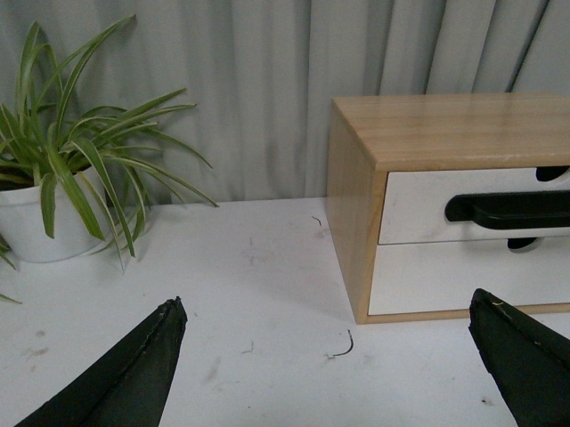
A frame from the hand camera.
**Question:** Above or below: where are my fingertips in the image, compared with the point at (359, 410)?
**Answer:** above

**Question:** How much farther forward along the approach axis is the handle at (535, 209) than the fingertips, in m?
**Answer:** 0.205 meters

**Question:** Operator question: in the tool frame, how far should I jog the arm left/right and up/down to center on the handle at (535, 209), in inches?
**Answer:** 8.7 inches right, 3.3 inches down

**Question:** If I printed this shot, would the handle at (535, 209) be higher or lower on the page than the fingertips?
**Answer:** higher

